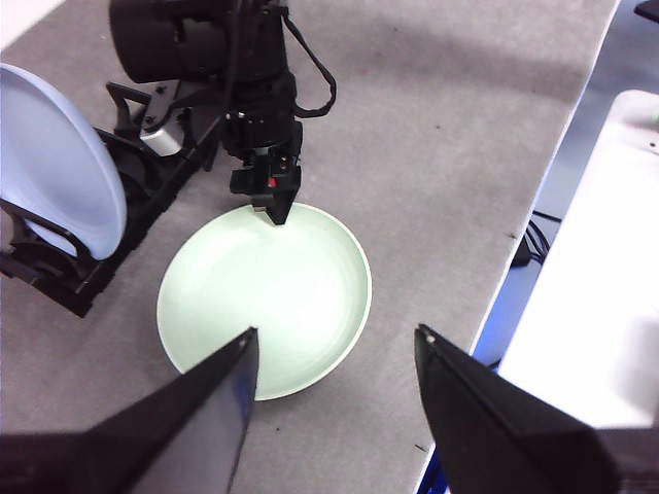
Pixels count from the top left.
<question>I'd like the distance from the camera to the rack at (62, 279). Measure in cm. Digits only.</question>
<answer>46.9</answer>
<question>Say whether the blue plate at (51, 154) is less than 20 cm from the pincer tips.</question>
<answer>no</answer>
<question>Estimate the camera's range to the green plate at (269, 298). Measure in cm. Digits only.</question>
<answer>45.5</answer>
<question>Please report the left/right offset of the rack at (62, 279) from the gripper. Measure in cm. Digits only. Count left as positive.</question>
<answer>27.4</answer>
